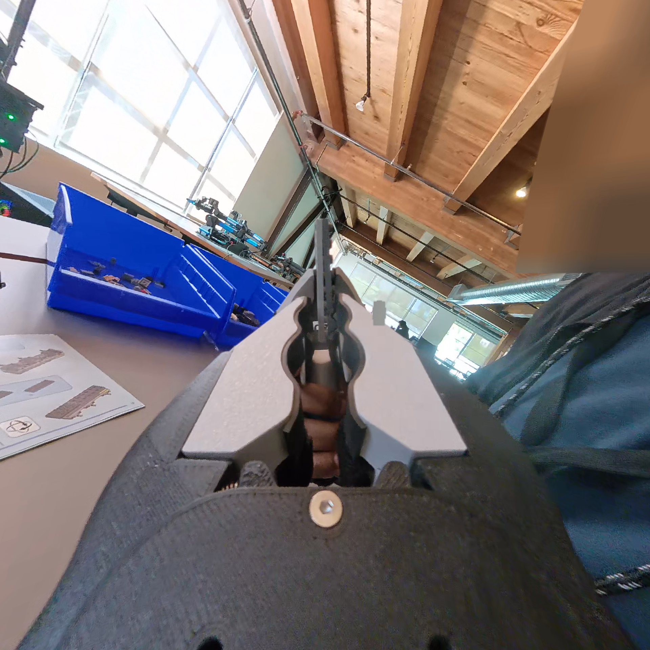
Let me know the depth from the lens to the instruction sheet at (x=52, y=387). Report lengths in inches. Around 8.9 in
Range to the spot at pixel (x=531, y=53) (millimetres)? Around 2253 mm
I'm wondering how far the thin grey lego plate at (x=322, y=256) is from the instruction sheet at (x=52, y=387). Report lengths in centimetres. Around 25.4 cm
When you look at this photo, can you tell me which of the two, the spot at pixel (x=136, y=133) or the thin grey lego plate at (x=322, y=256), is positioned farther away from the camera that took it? The spot at pixel (x=136, y=133)
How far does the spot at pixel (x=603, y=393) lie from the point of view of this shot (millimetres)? Around 166 mm
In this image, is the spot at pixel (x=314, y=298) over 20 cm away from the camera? No
